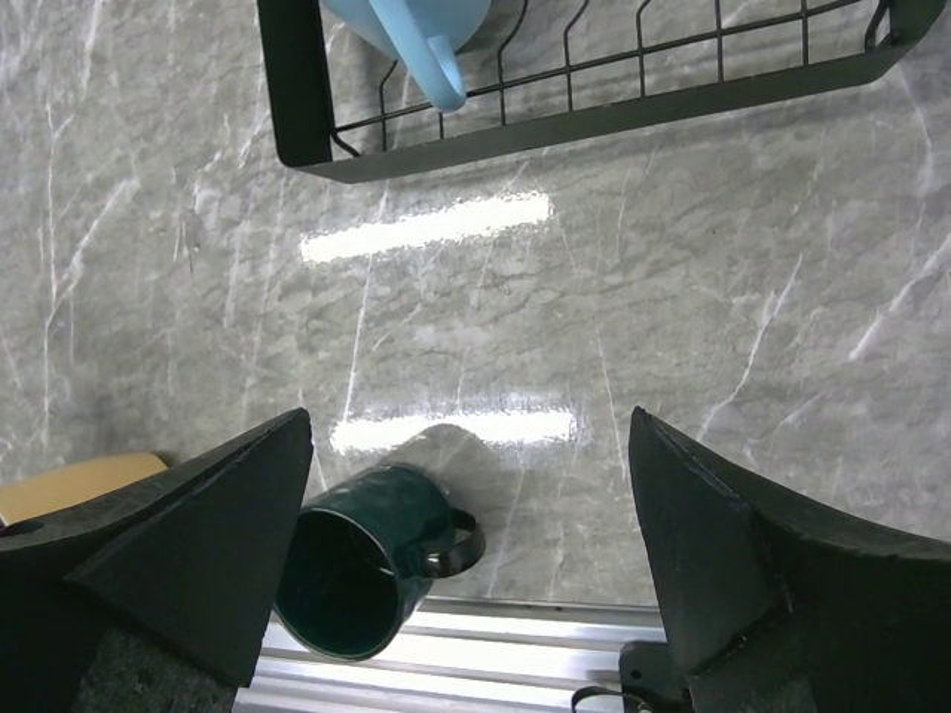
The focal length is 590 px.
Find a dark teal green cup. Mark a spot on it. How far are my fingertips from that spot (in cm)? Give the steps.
Where the fingertips would meet: at (466, 426), depth ≈ 14.9 cm
Dark teal green cup: at (361, 585), depth ≈ 36.8 cm
Ahead = object depth - fingertip depth = 36.8 - 14.9 = 21.9 cm
Right of the fingertips ≈ -7.4 cm
Down from the fingertips ≈ 12.9 cm
Distance = sqrt(ahead^2 + right^2 + down^2) = sqrt(21.9^2 + (-7.4)^2 + 12.9^2) = 26.5 cm
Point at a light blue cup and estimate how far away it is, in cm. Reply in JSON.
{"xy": [421, 33], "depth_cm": 25.0}
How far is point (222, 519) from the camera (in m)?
0.10
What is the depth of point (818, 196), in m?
0.28
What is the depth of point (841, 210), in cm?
28.2
